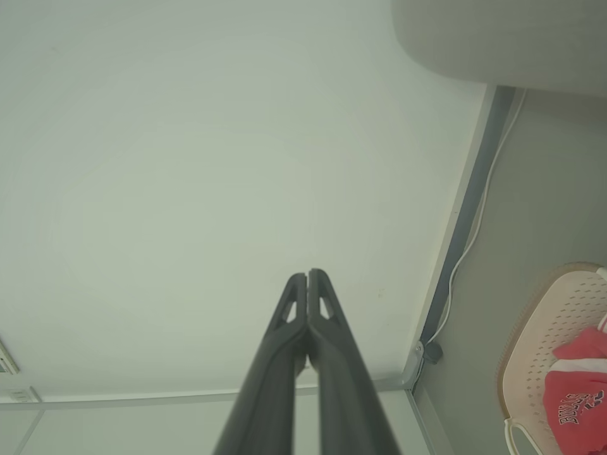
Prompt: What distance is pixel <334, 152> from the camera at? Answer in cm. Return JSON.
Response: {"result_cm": 71.0}

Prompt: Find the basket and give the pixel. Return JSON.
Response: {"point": [539, 340]}

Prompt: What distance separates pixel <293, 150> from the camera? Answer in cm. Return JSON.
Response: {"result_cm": 69.8}

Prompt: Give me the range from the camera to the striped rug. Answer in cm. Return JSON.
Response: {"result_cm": null}

